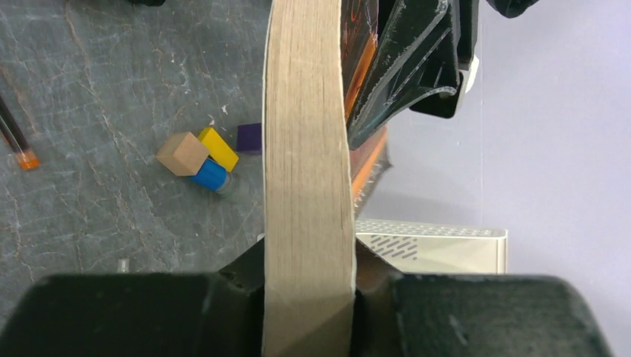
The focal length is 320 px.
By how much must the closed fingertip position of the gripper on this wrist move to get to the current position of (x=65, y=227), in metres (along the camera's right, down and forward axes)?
(-0.184, 0.019, 0.088)

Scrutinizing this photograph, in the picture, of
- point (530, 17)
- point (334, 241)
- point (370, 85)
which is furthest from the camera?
point (530, 17)

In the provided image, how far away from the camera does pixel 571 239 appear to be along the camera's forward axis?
1.713ft

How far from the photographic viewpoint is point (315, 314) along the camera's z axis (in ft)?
0.215

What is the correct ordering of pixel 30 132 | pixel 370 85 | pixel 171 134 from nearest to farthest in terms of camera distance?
pixel 370 85 < pixel 30 132 < pixel 171 134

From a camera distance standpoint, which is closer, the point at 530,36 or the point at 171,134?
the point at 171,134

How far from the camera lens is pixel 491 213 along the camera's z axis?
0.578 m

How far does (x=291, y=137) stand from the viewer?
7.3 cm

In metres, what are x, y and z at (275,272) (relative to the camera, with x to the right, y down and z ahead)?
(-0.008, 0.019, 0.066)

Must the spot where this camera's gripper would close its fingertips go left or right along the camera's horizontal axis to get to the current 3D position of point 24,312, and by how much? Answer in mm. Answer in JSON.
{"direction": "left", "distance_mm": 28}

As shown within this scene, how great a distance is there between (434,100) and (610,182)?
43.0 cm

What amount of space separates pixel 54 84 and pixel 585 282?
0.730m

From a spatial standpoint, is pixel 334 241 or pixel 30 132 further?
pixel 30 132

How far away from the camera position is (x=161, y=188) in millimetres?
303

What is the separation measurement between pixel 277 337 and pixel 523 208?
24.10 inches

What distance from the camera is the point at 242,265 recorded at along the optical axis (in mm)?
83

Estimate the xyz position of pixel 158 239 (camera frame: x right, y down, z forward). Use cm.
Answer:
(-14.6, 5.6, 30.1)

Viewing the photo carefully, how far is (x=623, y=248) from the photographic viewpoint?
494mm

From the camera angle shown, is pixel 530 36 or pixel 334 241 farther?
pixel 530 36

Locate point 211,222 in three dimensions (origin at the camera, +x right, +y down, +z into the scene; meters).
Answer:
(-0.113, 0.047, 0.354)

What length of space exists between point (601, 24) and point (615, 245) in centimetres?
34.0

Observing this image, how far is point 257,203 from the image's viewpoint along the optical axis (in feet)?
1.366

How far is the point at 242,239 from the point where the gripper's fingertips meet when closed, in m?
0.265

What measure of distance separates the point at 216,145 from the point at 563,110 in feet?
1.773

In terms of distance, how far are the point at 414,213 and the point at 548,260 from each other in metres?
0.233

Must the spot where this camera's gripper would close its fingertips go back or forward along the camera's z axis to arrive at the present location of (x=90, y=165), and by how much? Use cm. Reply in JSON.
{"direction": "forward", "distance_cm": 10.2}

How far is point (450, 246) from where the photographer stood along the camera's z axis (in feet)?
1.729
